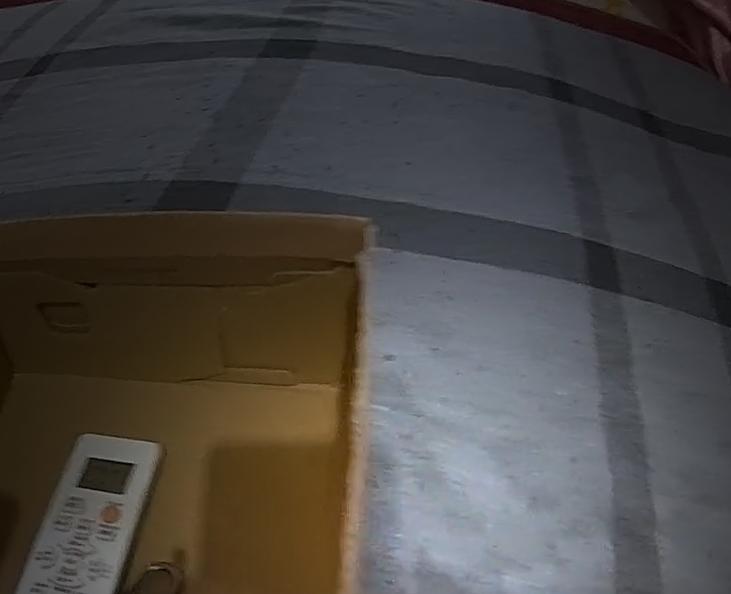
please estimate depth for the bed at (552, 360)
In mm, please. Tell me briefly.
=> Around 348 mm.
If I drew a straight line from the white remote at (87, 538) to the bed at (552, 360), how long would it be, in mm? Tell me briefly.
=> Around 282 mm, point to point.
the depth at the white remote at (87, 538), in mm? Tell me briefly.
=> It's 224 mm away.
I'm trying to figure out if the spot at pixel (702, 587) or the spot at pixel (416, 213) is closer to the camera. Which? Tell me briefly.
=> It looks like the spot at pixel (702, 587) is nearer.
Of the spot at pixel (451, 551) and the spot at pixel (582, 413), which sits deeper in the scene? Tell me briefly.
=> That would be the spot at pixel (582, 413).
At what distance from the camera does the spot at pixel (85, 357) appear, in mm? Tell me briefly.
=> 299 mm from the camera.
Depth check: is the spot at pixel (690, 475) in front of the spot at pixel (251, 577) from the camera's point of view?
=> No.
